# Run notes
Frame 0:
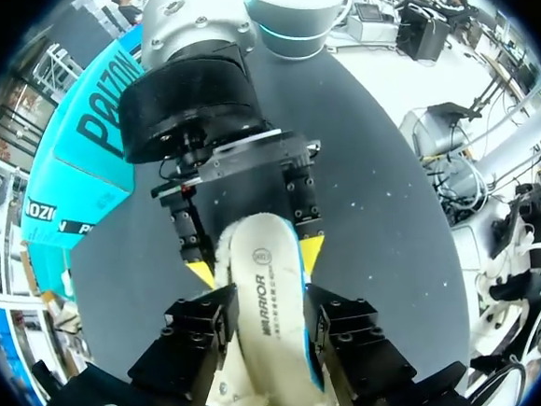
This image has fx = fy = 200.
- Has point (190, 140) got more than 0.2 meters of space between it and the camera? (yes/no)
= No
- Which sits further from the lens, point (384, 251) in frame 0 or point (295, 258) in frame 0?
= point (384, 251) in frame 0
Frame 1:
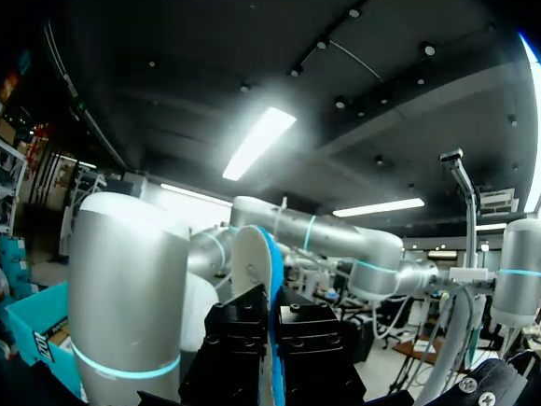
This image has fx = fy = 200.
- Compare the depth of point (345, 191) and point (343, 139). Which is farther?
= point (345, 191)
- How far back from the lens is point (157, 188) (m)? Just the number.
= 4.701
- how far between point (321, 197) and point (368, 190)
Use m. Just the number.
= 1.152
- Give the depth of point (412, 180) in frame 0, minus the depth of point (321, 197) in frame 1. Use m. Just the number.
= -4.448
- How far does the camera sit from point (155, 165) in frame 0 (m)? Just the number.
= 0.246
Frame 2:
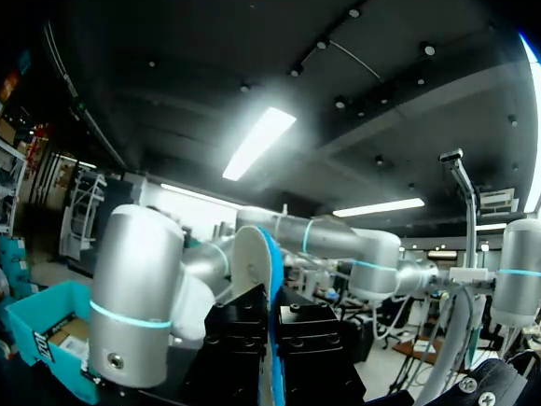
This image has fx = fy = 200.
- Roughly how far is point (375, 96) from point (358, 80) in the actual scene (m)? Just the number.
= 0.272
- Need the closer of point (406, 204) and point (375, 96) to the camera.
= point (375, 96)
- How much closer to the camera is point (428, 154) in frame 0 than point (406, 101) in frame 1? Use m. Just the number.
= 0.739
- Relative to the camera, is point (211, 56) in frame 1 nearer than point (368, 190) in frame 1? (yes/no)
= Yes
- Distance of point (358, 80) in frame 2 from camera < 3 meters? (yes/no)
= Yes
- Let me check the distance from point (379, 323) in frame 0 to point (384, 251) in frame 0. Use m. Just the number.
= 0.076
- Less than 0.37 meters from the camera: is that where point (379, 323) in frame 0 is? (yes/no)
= Yes
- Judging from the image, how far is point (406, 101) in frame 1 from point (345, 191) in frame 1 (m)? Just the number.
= 2.846
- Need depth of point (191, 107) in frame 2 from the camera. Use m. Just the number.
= 2.593
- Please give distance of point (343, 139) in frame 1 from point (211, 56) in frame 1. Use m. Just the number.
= 1.941
